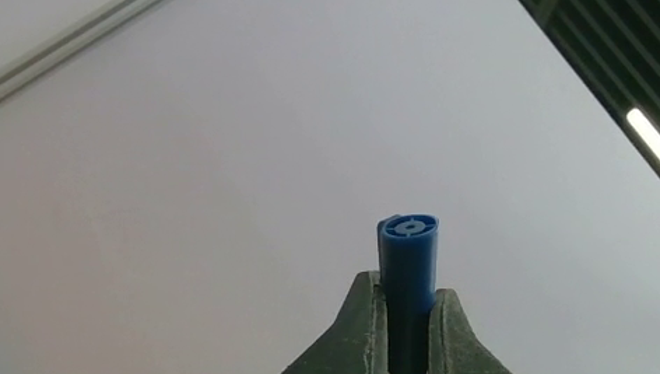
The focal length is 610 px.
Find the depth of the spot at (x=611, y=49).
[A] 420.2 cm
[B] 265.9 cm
B
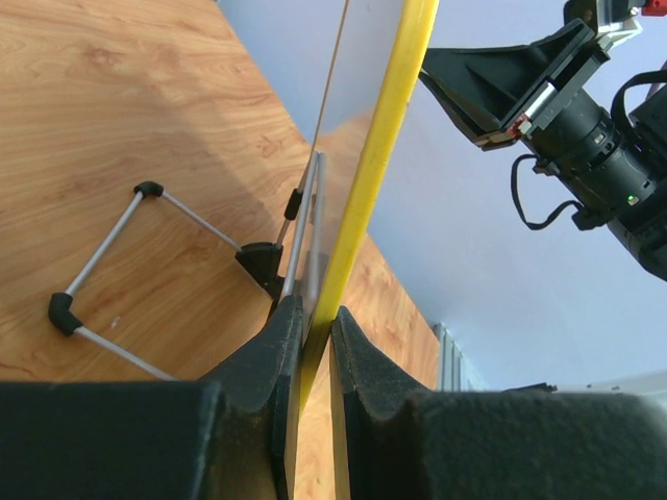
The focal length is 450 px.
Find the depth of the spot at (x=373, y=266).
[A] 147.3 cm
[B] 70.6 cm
B
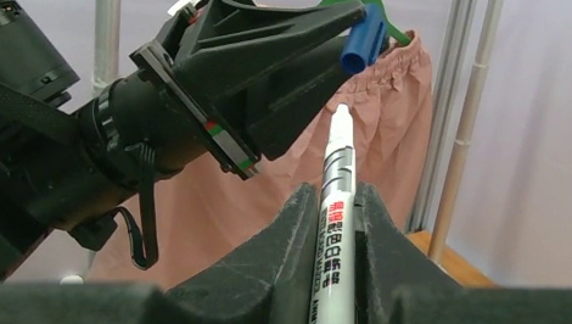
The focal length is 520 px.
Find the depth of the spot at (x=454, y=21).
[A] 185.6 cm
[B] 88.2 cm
B
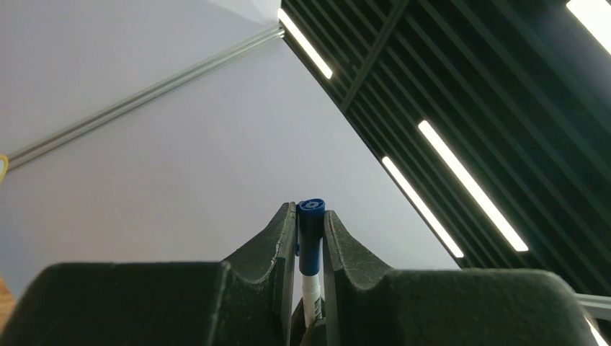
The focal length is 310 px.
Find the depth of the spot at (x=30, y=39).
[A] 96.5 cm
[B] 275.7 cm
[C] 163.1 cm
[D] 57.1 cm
D
